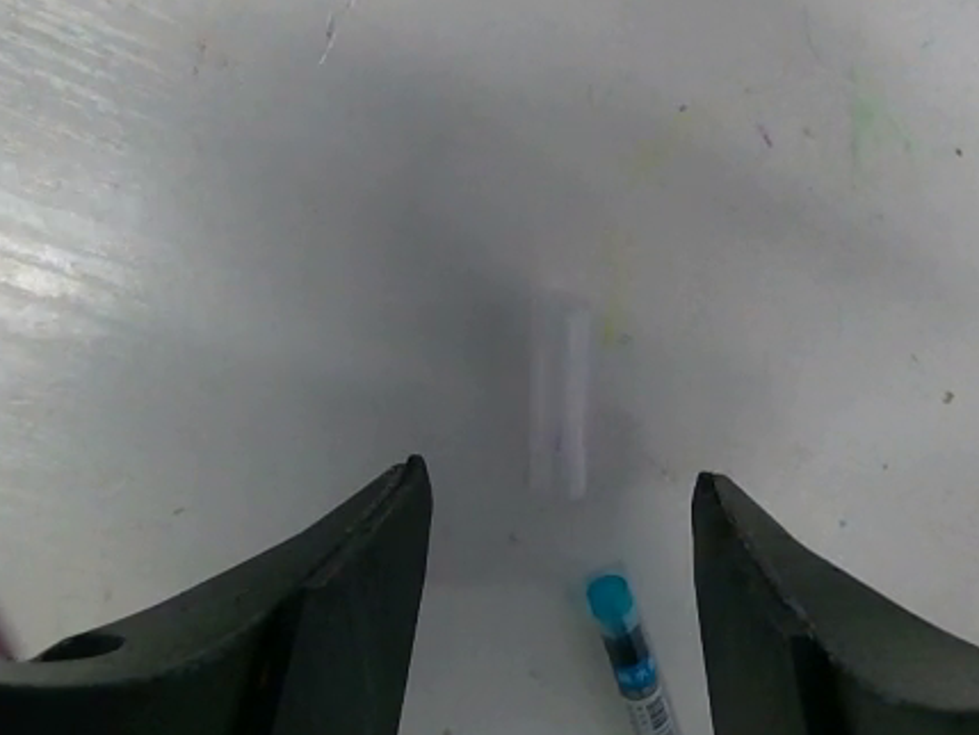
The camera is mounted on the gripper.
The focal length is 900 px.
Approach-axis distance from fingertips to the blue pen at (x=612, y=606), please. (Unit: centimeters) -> 0.9 centimeters
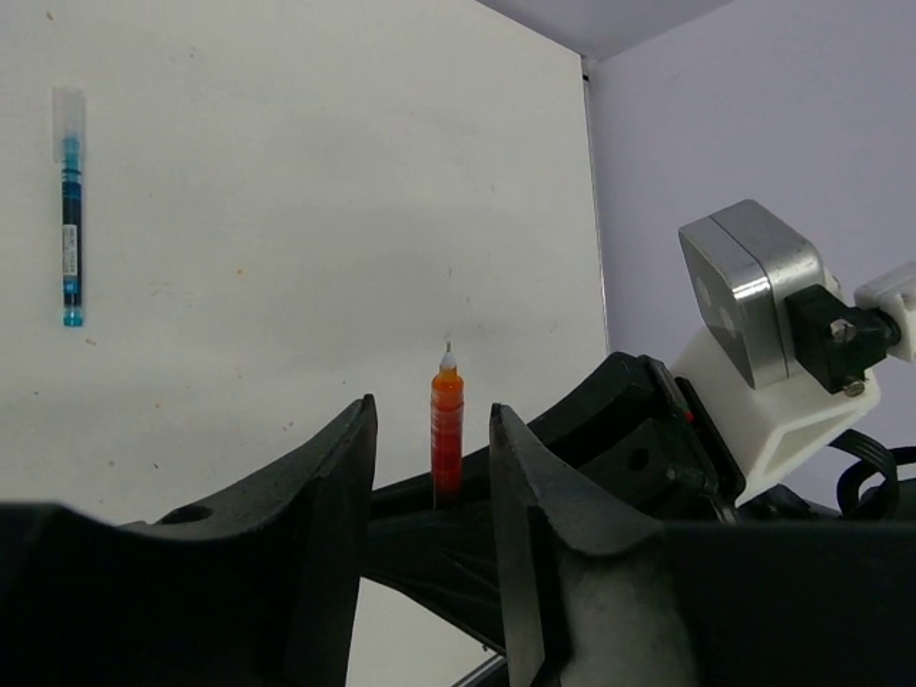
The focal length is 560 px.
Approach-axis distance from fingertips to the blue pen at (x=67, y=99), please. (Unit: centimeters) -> 24.4 centimeters
